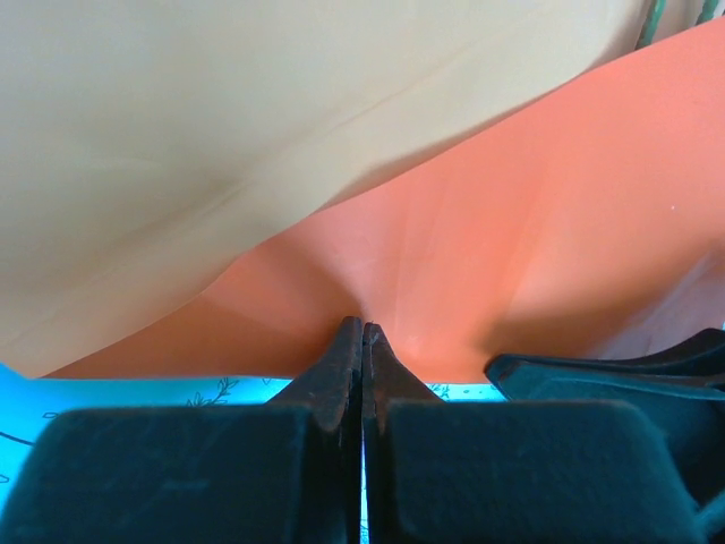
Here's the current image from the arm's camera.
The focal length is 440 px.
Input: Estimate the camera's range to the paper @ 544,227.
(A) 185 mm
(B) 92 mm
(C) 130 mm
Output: (A) 185 mm
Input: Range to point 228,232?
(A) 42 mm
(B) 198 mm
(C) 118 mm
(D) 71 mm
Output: (C) 118 mm
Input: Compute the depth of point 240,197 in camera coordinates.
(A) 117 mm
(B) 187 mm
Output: (A) 117 mm
